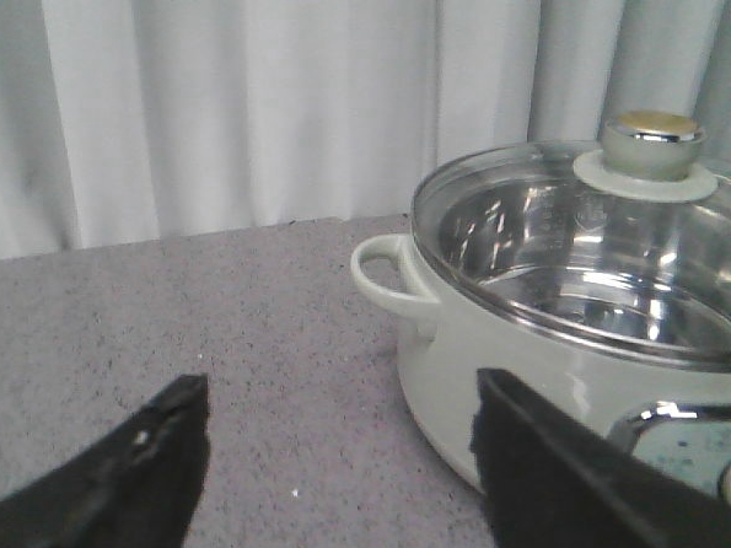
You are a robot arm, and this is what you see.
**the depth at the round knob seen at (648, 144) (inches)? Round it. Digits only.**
12

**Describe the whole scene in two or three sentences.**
A pale, cream-coloured pot with a clear glass lid stands on a speckled grey-brown surface, at the right of the view. A light-coloured curtain hangs behind it. Two blurry dark shapes, probably the gripper's fingers, poke in from the bottom, and a pale object with a dark edge is partly visible at the lower right.

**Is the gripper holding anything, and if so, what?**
No, there is nothing visible between the dark fingers except the bare speckled surface beyond them.

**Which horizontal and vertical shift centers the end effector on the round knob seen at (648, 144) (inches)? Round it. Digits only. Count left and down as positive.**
-6, -1

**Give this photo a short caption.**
Lidded pot on a speckled countertop

